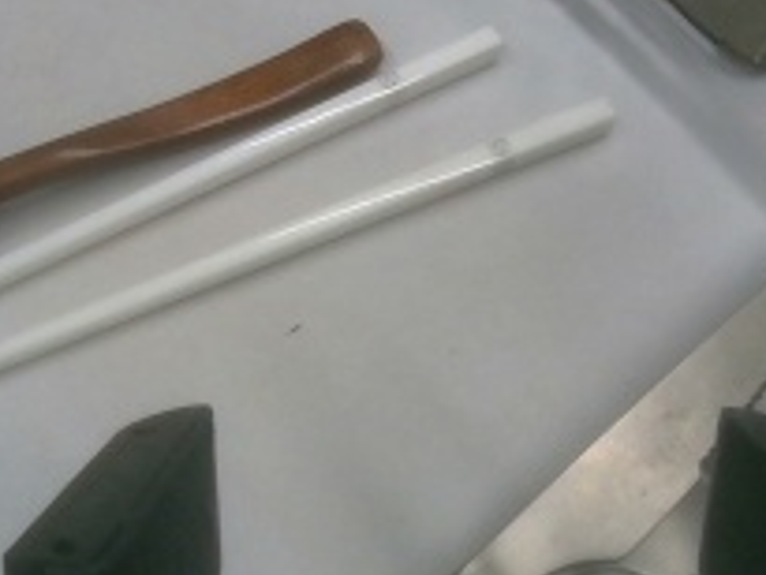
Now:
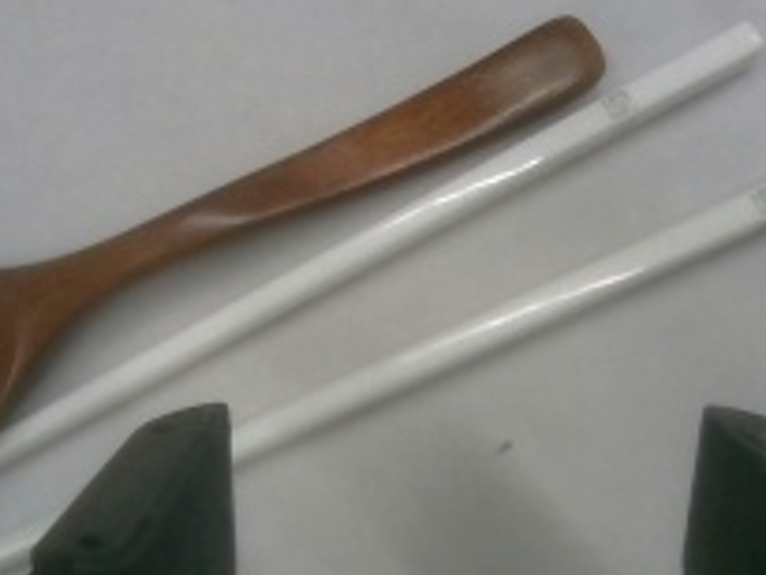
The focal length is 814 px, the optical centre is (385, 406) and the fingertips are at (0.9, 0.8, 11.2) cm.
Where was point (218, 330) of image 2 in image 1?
[73, 237]
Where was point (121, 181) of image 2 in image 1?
[5, 131]
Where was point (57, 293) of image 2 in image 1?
out of view
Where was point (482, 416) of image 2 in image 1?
[275, 305]
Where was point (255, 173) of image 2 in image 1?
[109, 122]
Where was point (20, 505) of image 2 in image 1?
out of view
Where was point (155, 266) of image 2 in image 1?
[23, 185]
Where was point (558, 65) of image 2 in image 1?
[345, 52]
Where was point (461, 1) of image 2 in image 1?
[279, 11]
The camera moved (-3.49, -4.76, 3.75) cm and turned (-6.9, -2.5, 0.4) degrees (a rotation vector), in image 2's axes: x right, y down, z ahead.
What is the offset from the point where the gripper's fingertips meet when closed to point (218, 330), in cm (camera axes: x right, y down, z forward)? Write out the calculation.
Match in image 1: (73, 237)
Lens distortion: small
With the camera's turn undone = (73, 237) rotated by (6.9, 2.5, -0.4) degrees = (102, 137)
Shift in y = 137 - 330 = -193 px
Pixels from centre = 137 - 406 = -269 px
Depth = (focal length × move down - pixels from centre × move ahead) / shift = (814 × (-4.76) - (-269) × 3.75) / (-193) = (-3874.64 - (-1008.75)) / (-193) = -2865.89 / (-193) = 14.8 cm
Right of the camera = (x - centre x) × depth / focal length = (218 - 385) × 14.8 / 814 = -3.0 cm
Down from the camera = (y - centre y) × depth / focal length = (330 - 406) × 14.8 / 814 = -1.4 cm
From the fingertips = (right, down, depth) - fingertips = (-3.0, -1.4, 14.8) - (0.9, 0.8, 11.2) = (-3.9, -2.2, 3.6) cm
Is that point where the fingertips would close? no
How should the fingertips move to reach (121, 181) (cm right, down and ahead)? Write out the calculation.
Match in image 1: (5, 131)
Lens distortion: small
With the camera's turn undone = (5, 131) rotated by (6.9, 2.5, -0.4) degrees = (28, 26)
Shift in y = 26 - 181 = -155 px
Pixels from centre = 26 - 406 = -380 px
Depth = (focal length × move down - pixels from centre × move ahead) / shift = (814 × (-4.76) - (-380) × 3.75) / (-155) = (-3874.64 - (-1425)) / (-155) = -2449.64 / (-155) = 15.8 cm
Right of the camera = (x - centre x) × depth / focal length = (121 - 385) × 15.8 / 814 = -5.1 cm
Down from the camera = (y - centre y) × depth / focal length = (181 - 406) × 15.8 / 814 = -4.4 cm
From the fingertips = (right, down, depth) - fingertips = (-5.1, -4.4, 15.8) - (0.9, 0.8, 11.2) = (-6.0, -5.2, 4.6) cm
Is that point where the fingertips would close? no
